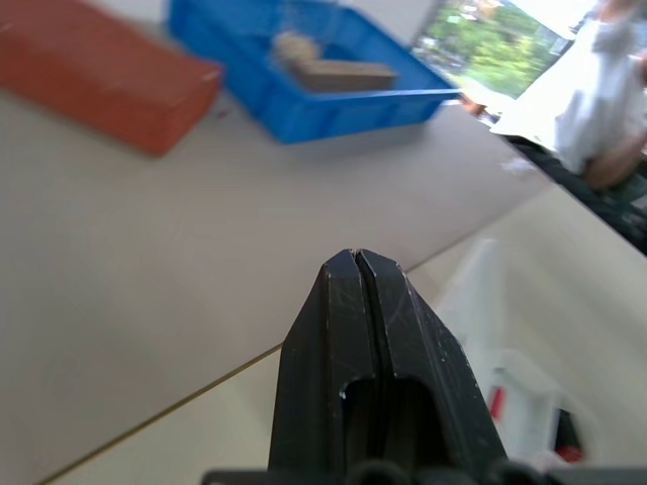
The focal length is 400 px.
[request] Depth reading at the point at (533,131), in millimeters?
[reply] I'd say 1069 millimeters.
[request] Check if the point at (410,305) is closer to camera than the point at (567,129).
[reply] yep
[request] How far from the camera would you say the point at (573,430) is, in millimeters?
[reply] About 275 millimeters from the camera.
